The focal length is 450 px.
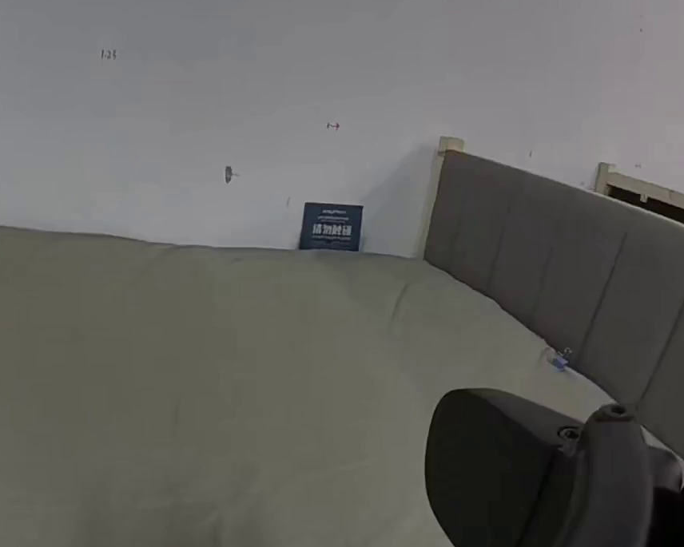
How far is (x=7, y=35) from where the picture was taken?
76.9 cm

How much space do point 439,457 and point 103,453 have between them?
459 mm

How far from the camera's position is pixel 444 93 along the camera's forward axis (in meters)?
1.274

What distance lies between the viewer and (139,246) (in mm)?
1014

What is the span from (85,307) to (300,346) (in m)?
0.373

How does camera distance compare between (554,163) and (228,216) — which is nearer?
(228,216)

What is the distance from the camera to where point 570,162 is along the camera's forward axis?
1561mm

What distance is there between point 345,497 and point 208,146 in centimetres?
89.9

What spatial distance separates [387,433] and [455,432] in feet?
1.750

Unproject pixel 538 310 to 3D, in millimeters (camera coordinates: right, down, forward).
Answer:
(392, 86, 878)

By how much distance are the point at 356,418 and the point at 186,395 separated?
229 mm

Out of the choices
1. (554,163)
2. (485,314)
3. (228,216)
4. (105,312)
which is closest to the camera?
(105,312)

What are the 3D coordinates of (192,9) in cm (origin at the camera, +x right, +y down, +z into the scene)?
(-33.4, -64.2, 93.0)

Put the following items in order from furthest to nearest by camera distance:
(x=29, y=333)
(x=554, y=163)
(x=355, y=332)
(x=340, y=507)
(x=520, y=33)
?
(x=554, y=163)
(x=520, y=33)
(x=355, y=332)
(x=29, y=333)
(x=340, y=507)

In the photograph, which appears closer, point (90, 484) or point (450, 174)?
point (90, 484)

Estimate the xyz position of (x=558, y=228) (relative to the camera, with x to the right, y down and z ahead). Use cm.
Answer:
(42.6, -6.3, 84.8)

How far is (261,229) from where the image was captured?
122.5cm

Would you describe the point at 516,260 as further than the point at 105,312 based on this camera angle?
Yes

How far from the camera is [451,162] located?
1.224 metres

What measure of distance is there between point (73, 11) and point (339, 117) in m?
0.753

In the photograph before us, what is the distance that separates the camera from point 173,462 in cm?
46.1

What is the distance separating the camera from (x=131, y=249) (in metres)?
0.981

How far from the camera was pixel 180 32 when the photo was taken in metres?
0.941
